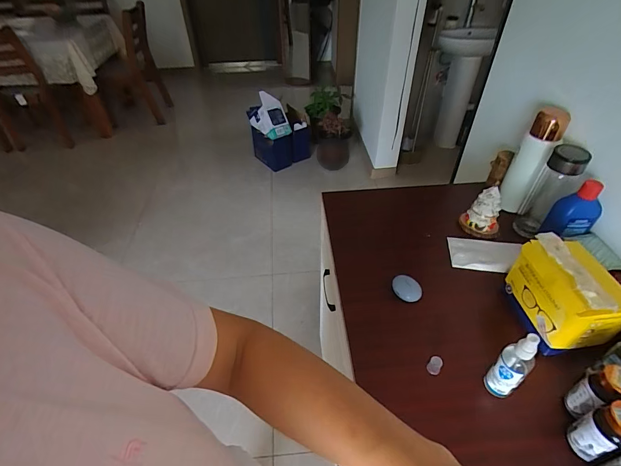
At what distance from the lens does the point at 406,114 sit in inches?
86.09

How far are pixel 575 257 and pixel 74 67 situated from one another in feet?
8.833

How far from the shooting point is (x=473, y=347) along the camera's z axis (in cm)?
57.9

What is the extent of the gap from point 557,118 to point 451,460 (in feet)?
2.388

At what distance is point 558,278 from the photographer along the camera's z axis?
0.520 m

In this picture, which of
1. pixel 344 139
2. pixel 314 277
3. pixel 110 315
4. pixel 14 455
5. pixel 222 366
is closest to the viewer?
pixel 14 455

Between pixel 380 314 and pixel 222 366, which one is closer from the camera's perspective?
pixel 222 366

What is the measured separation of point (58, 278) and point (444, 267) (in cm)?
66.9

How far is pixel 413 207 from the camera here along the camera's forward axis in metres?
0.828

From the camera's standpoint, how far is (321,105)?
2420 millimetres

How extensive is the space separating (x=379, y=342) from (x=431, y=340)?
0.293ft

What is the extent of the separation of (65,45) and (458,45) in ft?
8.248

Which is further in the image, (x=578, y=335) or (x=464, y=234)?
(x=464, y=234)

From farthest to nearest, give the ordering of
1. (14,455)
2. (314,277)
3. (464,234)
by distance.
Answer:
1. (314,277)
2. (464,234)
3. (14,455)

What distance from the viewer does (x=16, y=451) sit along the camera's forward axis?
0.449 ft

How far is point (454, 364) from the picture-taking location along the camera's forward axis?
0.560 meters

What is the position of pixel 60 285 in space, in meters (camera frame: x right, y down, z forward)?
(-0.143, 0.030, 0.194)

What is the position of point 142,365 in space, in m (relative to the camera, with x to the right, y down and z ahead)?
(-0.117, 0.092, 0.236)

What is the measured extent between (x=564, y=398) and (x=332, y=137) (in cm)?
192.1

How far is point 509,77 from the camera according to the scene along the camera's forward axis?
1.042 metres

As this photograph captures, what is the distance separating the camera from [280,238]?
1824 mm

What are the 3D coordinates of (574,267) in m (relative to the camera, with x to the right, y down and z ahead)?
(0.418, 0.055, 0.538)
